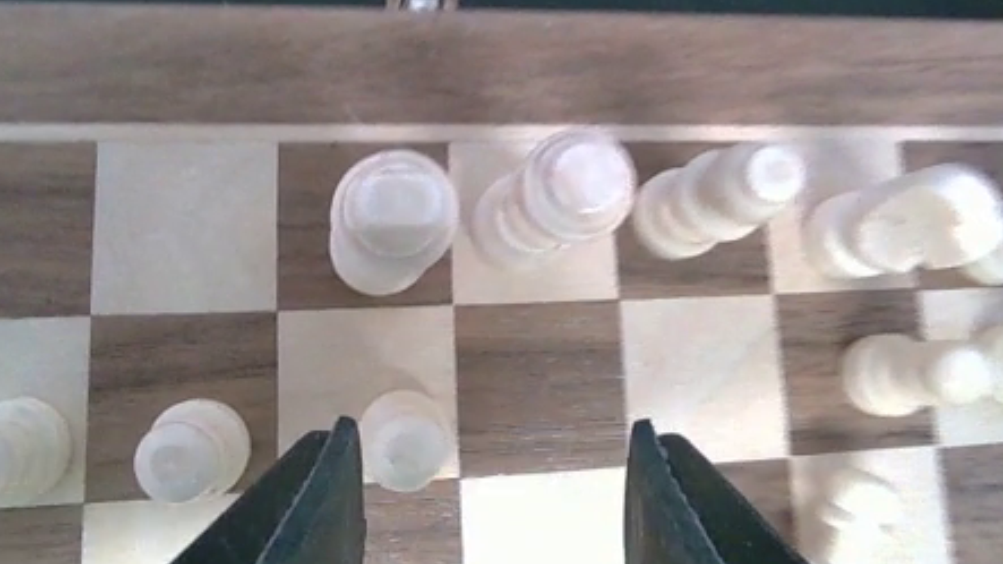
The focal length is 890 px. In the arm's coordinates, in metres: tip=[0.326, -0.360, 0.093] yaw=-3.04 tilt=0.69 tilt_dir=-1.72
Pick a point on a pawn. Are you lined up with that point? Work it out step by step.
Pawn: at (406, 440)
Where the gripper would land, going straight down: (453, 453)
Gap right in the image ~ -0.007 m
Gap up in the image ~ 0.002 m
Image right, in the arm's axes = (cos(yaw), sin(yaw)) = (cos(-3.04), sin(-3.04)) = (-0.995, -0.101)
Image up, in the arm's axes = (-sin(yaw), cos(yaw)) = (0.101, -0.995)
Move = gap right * image right + gap up * image up = -0.007 * (-0.995, -0.101) + 0.002 * (0.101, -0.995) = (0.007, -0.001) m
New position = tip + move = (0.326, -0.360) + (0.007, -0.001) = (0.333, -0.361) m
Distance to move = sqrt(0.007**2 + (-0.001)**2) = 0.007 m
Lined up (within 0.02 m)? 0.007 < 0.02, so yes
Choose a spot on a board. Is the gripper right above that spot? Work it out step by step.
Board: at (105, 60)
Where the gripper would land, going straight down: (453, 453)
Gap right in the image ~ -0.060 m
Gap up in the image ~ 0.064 m
Image right, in the arm's axes = (cos(yaw), sin(yaw)) = (cos(-3.04), sin(-3.04)) = (-0.995, -0.101)
Image up, in the arm's axes = (-sin(yaw), cos(yaw)) = (0.101, -0.995)
Move = gap right * image right + gap up * image up = -0.060 * (-0.995, -0.101) + 0.064 * (0.101, -0.995) = (0.066, -0.058) m
New position = tip + move = (0.326, -0.360) + (0.066, -0.058) = (0.392, -0.418) m
Distance to move = sqrt(0.066**2 + (-0.058)**2) = 0.088 m
Lined up (within 0.02 m)? 0.088 >= 0.02, so no
